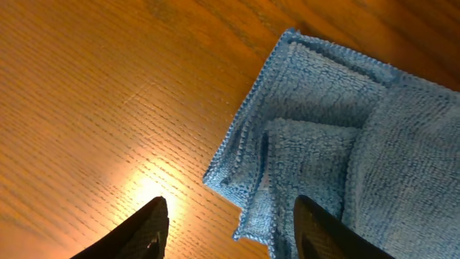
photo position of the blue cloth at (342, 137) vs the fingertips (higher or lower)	higher
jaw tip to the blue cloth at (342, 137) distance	6.4 cm
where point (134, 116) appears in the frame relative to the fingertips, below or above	above
